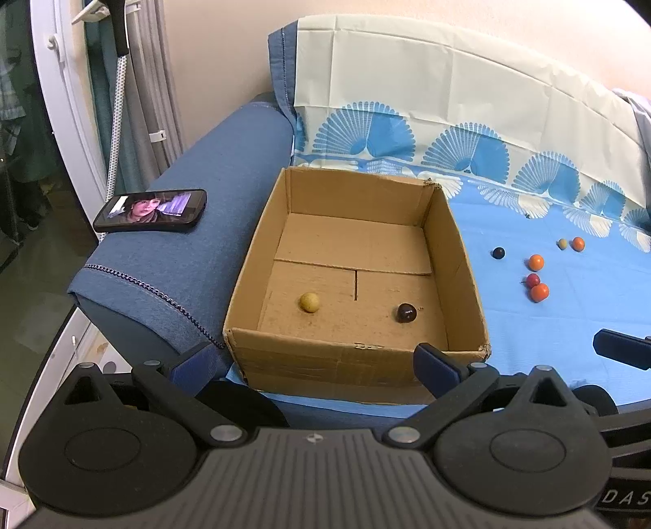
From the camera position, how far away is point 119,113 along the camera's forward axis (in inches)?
21.86

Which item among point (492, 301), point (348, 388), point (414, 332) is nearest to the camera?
point (348, 388)

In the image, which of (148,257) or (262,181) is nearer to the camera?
(148,257)

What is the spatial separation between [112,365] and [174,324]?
0.773m

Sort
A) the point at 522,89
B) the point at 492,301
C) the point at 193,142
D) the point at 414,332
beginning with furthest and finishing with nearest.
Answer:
the point at 193,142 → the point at 522,89 → the point at 492,301 → the point at 414,332

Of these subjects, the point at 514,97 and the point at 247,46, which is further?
the point at 247,46

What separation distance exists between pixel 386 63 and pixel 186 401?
31.44 inches

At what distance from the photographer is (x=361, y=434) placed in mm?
59

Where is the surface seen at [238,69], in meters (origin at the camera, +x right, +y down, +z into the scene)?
(-0.259, -0.667, 0.809)

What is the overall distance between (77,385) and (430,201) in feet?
1.818

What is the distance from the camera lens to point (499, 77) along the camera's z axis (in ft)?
1.854

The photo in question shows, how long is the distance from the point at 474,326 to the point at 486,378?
26.6 cm

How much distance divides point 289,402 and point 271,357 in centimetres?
9.9

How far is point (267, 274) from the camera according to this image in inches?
17.61

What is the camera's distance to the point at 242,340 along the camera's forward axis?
29.3cm

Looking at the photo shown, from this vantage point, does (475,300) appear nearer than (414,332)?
Yes

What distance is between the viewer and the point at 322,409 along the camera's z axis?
36.0 cm

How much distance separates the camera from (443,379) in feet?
0.336

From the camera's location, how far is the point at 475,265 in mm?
535

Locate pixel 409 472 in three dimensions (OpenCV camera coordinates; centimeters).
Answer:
(1.7, 3.7, 4.6)

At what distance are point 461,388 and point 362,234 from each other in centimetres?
47.9

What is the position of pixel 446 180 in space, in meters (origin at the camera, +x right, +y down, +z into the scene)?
(0.344, -0.246, 0.729)

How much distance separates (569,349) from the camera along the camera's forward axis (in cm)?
38.9
